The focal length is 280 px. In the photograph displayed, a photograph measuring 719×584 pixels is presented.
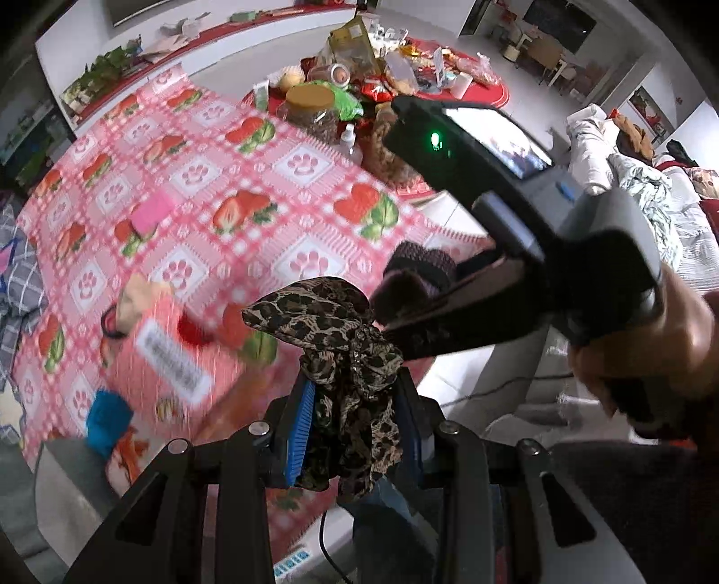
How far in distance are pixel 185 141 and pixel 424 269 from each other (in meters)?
0.477

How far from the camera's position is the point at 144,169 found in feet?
1.100

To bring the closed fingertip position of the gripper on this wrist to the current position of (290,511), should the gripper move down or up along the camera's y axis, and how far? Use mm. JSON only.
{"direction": "down", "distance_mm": 191}

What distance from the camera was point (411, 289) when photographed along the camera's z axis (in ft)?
0.549

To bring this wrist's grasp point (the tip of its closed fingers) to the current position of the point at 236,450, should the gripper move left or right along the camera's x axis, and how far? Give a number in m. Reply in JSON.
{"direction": "left", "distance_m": 0.032}

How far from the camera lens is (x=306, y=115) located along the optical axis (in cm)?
46.5

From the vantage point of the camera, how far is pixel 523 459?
0.190 feet

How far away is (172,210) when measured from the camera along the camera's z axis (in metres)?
0.323

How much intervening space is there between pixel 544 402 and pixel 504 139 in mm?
802

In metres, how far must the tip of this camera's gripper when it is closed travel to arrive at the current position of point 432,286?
0.093

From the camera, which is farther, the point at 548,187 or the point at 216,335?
the point at 216,335

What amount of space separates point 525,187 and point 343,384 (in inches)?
3.89

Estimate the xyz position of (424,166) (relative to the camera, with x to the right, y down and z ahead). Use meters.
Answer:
(0.028, -0.054, 0.095)

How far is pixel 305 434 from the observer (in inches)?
3.35

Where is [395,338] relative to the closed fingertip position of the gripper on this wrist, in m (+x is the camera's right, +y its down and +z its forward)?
(0.021, -0.019, 0.002)

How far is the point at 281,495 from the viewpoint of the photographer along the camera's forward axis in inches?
9.64

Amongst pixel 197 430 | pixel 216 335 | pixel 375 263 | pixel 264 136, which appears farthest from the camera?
pixel 264 136

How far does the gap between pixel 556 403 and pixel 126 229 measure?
38.88 inches

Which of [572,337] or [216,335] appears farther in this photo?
[216,335]

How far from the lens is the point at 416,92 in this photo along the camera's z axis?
0.655 m

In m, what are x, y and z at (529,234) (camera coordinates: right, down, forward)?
(0.056, -0.023, 0.073)

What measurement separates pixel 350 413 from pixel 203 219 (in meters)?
0.342

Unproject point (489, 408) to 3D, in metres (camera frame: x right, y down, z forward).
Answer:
(0.497, 0.372, 0.872)

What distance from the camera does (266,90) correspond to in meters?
0.520

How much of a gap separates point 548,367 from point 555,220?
32.75 inches

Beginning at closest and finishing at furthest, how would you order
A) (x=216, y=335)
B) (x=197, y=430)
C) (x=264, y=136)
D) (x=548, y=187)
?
(x=548, y=187), (x=197, y=430), (x=216, y=335), (x=264, y=136)

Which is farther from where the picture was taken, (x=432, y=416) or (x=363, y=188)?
(x=363, y=188)
